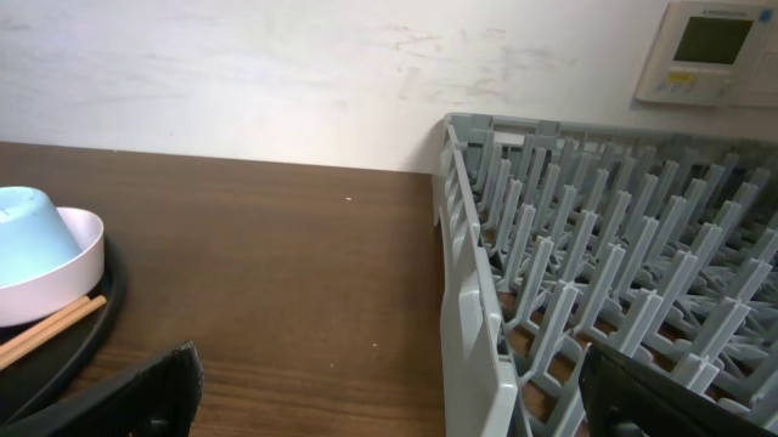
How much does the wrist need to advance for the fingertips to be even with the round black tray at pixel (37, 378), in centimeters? 12.7
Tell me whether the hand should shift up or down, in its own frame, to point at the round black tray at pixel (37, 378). down
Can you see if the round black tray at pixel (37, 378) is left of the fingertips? Yep
